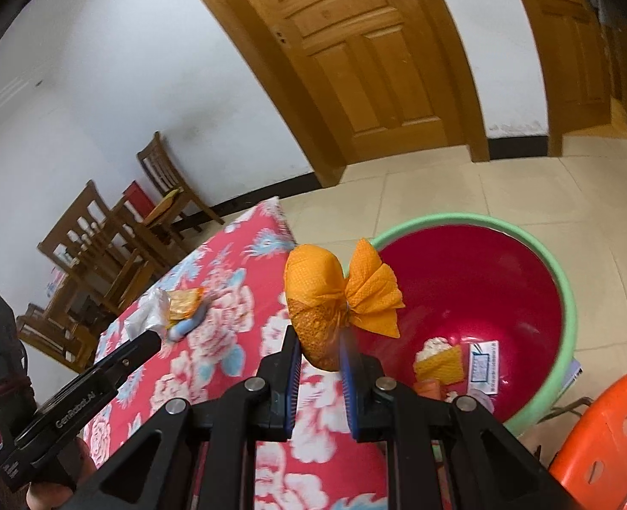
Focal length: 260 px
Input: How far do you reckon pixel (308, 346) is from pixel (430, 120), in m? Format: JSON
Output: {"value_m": 1.492}
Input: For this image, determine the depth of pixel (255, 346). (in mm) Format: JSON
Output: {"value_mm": 246}
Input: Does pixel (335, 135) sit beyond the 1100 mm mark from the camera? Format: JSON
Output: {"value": true}
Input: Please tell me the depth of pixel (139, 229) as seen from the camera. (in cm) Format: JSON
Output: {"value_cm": 126.6}
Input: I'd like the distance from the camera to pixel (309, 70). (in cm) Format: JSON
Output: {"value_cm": 120.2}
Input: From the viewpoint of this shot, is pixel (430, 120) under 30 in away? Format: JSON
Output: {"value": false}
